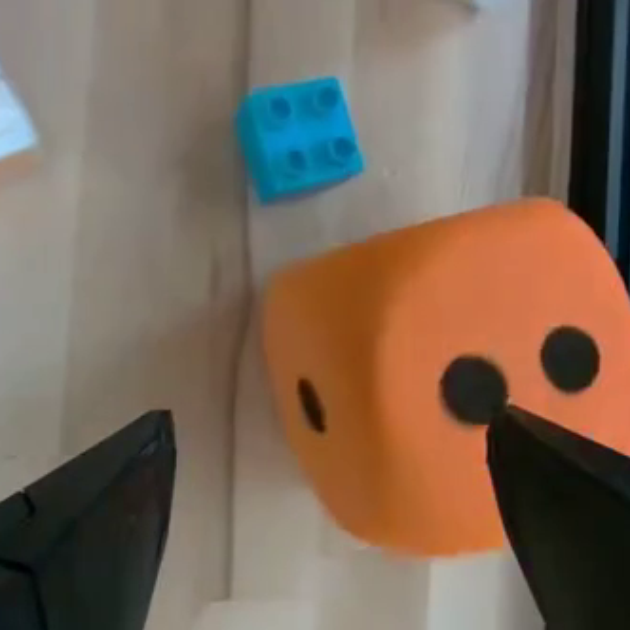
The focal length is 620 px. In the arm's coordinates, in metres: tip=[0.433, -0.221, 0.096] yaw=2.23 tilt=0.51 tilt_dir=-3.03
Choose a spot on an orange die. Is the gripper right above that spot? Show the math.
Orange die: at (462, 315)
Going straight down, the gripper lands at: (233, 413)
Offset right in the picture ≈ 0.037 m
Offset up in the picture ≈ 0.025 m
Picture right, in the arm's axes = (cos(yaw), sin(yaw)) = (cos(2.23), sin(2.23)) = (-0.612, 0.790)
Picture up, in the arm's axes = (-sin(yaw), cos(yaw)) = (-0.790, -0.612)
Move = offset right * picture right + offset up * picture up = 0.037 * (-0.612, 0.790) + 0.025 * (-0.790, -0.612) = (-0.042, 0.014) m
Target = tip + move = (0.433, -0.221) + (-0.042, 0.014) = (0.391, -0.207) m
Distance to move = sqrt((-0.042)^2 + 0.014^2) = 0.044 m
Lined up (within 0.02 m)? 0.044 >= 0.02, so no
